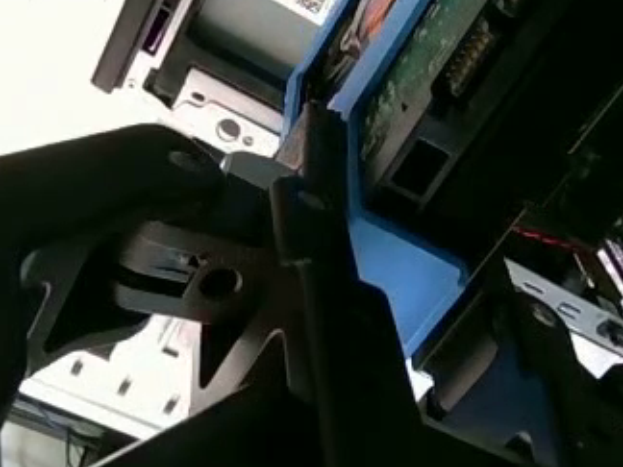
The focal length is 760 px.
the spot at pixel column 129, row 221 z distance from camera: 9.7 cm
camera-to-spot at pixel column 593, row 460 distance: 8.9 cm
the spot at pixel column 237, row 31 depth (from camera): 30.0 cm
